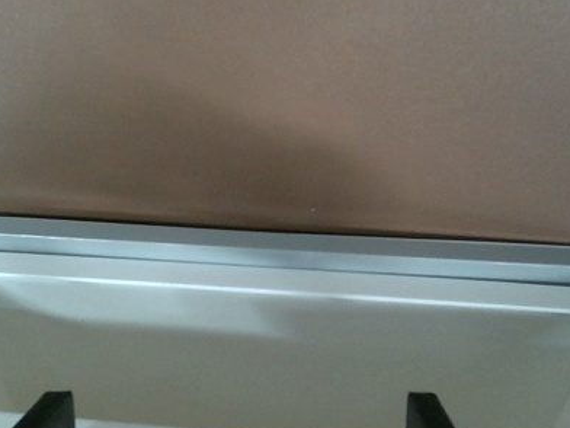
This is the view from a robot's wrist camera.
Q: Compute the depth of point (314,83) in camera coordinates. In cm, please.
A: ~17.8 centimeters
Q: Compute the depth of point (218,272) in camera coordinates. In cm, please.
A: ~20.5 centimeters
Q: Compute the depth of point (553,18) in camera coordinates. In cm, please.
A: ~15.7 centimeters
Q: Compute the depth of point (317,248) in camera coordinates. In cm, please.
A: ~20.6 centimeters
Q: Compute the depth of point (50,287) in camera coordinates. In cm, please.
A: ~20.9 centimeters
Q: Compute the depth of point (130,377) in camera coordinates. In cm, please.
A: ~24.0 centimeters
